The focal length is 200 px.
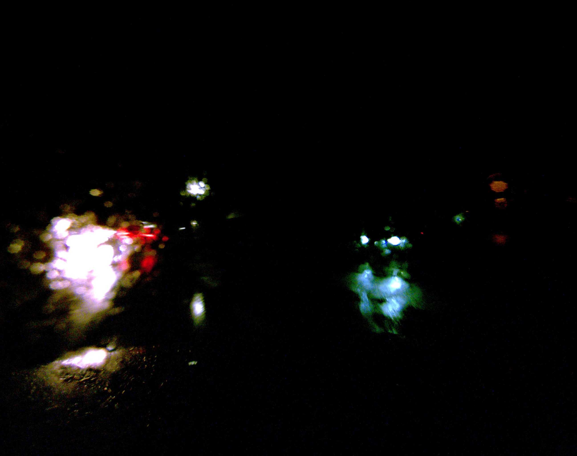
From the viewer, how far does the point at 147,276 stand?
710 centimetres

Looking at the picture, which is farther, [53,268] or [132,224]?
[132,224]

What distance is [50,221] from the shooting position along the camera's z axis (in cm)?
4262

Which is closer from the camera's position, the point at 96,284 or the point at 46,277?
the point at 96,284

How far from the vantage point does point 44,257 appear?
39.0 ft

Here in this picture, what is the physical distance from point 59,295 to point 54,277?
2.84 m

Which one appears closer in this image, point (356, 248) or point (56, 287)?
point (56, 287)

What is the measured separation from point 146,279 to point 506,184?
51.0m

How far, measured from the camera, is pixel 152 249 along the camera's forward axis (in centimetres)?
1572

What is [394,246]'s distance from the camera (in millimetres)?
9797

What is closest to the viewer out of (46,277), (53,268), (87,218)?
(46,277)

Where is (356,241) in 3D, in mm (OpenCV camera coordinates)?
(6584, 1064, 19875)

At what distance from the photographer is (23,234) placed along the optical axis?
2801 cm

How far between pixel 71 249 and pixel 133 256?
619 centimetres

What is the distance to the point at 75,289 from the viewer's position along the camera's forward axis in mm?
5698

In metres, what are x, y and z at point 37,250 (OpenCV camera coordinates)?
(-20.00, 1.60, 16.11)

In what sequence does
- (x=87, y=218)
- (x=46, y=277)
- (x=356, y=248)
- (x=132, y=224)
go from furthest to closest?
(x=87, y=218), (x=132, y=224), (x=356, y=248), (x=46, y=277)

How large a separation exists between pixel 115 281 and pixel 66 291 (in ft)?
3.66

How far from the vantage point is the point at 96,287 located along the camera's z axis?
5732 mm

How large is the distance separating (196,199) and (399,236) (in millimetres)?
51719

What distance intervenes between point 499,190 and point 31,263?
184 ft

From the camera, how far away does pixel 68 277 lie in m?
7.09

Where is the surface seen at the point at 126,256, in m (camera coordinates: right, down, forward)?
(-11.89, 1.92, 14.81)
